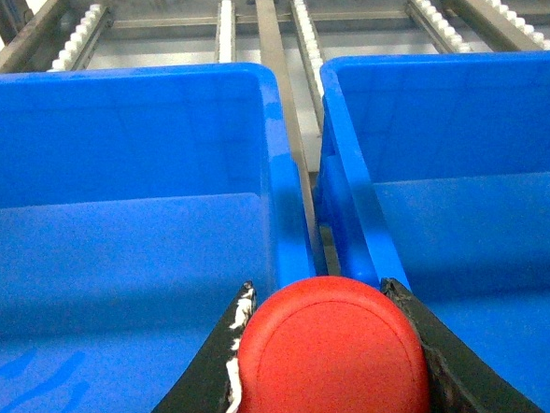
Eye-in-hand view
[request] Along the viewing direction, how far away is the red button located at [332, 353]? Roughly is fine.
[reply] About 7 cm
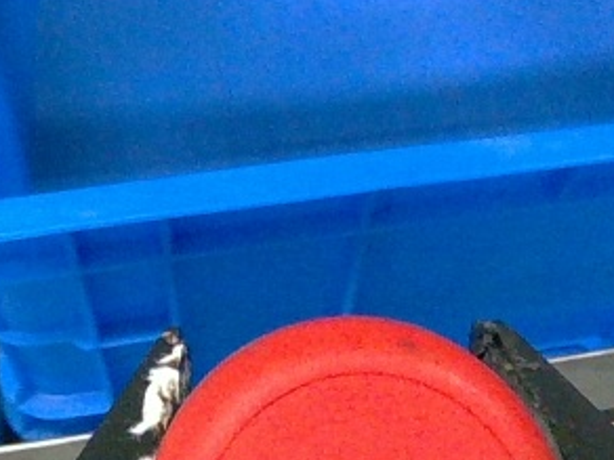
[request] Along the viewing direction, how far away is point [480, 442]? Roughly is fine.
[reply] About 7 cm
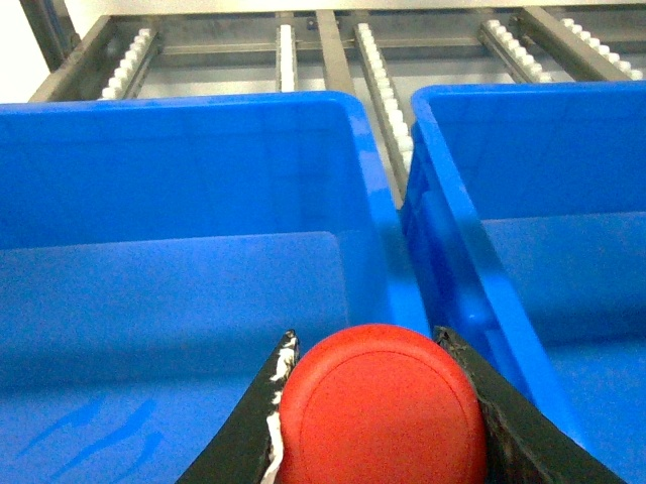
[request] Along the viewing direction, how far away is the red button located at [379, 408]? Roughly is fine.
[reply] About 7 cm
